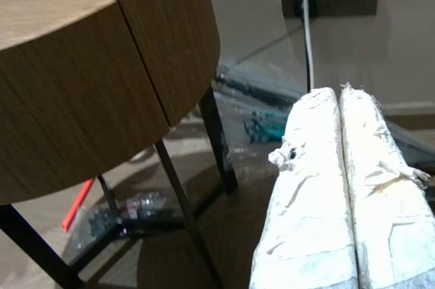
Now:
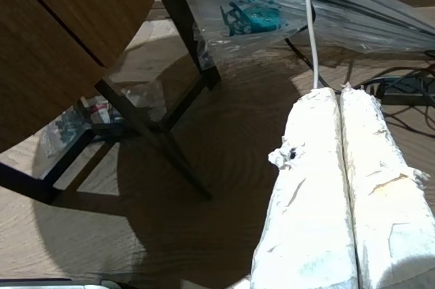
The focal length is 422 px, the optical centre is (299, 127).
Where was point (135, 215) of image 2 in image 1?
out of view
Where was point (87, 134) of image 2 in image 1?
[116, 228]
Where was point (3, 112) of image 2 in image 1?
[104, 144]
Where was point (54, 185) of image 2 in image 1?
[78, 274]
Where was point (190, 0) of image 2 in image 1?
[221, 114]
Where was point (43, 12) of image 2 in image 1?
[146, 78]
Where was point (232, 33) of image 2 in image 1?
[252, 141]
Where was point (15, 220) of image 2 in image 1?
out of view
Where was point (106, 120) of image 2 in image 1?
[134, 218]
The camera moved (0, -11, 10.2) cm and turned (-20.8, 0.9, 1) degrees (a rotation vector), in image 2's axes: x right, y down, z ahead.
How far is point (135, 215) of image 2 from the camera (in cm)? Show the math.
Same point in image 1: out of view, so can't triangulate
Depth by eye ≈ 71.3 cm
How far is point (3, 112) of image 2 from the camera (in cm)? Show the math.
Same point in image 1: (104, 144)
Lens distortion: small
Corrected for the turn = (104, 144) rotated by (20.8, -0.9, -1) degrees = (84, -11)
Parallax in y = -11 − 112 = -123 px
Pixels from centre = -11 − 127 = -138 px
Depth = (focal length × move down − pixels from centre × move ahead) ÷ parallax = (422 × (-11) − (-138) × 10.2) ÷ (-123) = (-4642 − (-1407.6)) ÷ (-123) = -3234.4 ÷ (-123) = 26.3 cm
